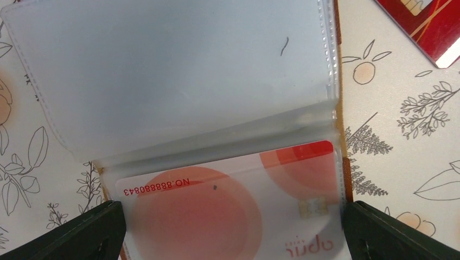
How much further along its pointing direction must the tool tip go to reach the level of the red card seen at (427, 18)? Answer in a sentence. -> Along the tool axis, the red card seen at (427, 18) sits beyond the tool tip by 2.0 cm.
State the lateral offset of the red card seen at (427, 18) with respect to the gripper tips. Answer in a sentence. -> To be in line with the red card seen at (427, 18), the fingertips should slide 6.7 cm right.
What vertical jog, in the gripper frame, puts the fingertips in line with the red card seen at (427, 18)? Answer in a sentence. -> In the wrist view, the vertical jog that puts the tool tip in line with the red card seen at (427, 18) is 7.2 cm up.
